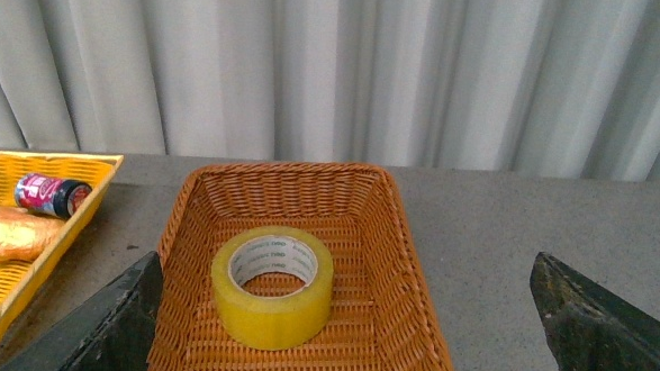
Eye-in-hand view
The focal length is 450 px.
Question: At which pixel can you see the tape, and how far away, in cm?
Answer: 272,286, 45.6 cm

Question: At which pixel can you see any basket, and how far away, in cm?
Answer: 413,260, 40.4 cm

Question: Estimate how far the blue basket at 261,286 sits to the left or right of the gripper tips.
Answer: The camera can't see the blue basket from here.

